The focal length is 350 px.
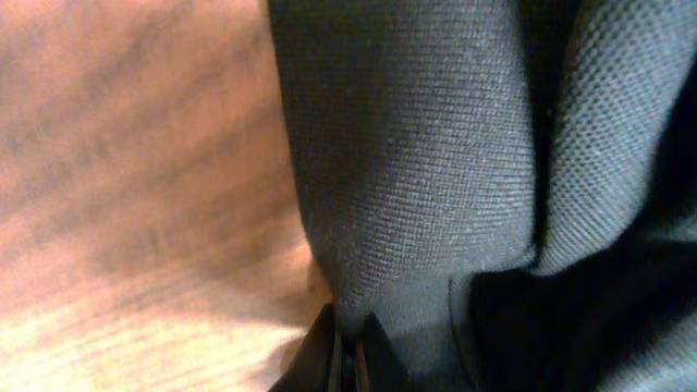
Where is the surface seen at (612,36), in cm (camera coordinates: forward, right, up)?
(6.1, 4.6, 2.8)

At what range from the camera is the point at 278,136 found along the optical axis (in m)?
0.078

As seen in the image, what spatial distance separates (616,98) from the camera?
0.217 feet

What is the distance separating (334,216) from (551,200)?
0.160 feet

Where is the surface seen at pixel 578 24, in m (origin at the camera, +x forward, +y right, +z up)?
(0.063, 0.041, 0.031)

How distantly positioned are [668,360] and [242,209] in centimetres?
10.6

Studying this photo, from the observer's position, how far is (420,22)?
2.69 inches

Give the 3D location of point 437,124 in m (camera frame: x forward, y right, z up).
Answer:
(0.073, 0.018, 0.015)

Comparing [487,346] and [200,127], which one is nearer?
[200,127]

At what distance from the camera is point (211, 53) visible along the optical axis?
2.75 inches

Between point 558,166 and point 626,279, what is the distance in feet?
0.122

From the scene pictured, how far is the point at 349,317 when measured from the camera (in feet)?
0.295

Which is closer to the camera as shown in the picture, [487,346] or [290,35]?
[290,35]

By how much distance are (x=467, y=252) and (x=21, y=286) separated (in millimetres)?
105

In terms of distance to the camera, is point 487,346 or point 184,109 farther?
point 487,346

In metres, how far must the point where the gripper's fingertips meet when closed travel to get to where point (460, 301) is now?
0.032

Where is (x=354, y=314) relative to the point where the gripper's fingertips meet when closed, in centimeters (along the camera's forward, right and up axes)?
(-0.6, 0.2, 0.4)

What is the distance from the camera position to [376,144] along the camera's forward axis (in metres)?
0.076

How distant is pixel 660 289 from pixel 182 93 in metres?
0.115

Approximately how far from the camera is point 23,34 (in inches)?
2.52

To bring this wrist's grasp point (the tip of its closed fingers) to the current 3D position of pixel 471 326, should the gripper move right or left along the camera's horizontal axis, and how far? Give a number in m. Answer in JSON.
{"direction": "right", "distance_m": 0.036}

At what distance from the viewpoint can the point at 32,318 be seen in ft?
0.282

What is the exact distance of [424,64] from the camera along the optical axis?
2.78 inches

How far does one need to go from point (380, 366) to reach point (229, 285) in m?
0.046
